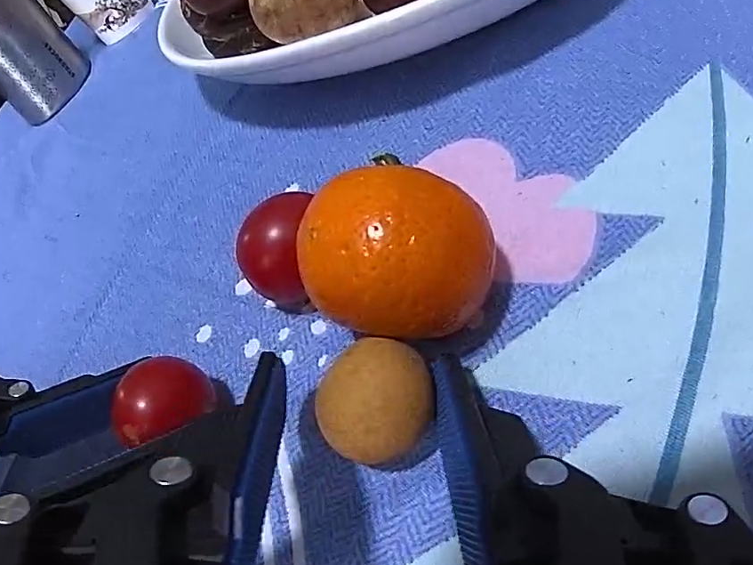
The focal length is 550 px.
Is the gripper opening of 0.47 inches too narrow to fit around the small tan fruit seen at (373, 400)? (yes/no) Yes
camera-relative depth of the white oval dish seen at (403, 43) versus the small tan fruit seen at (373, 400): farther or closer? Farther
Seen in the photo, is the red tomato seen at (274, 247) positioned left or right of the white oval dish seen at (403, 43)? Left
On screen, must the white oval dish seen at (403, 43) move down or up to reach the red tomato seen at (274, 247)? Down
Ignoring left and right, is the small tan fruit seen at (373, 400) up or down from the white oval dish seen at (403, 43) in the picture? Down
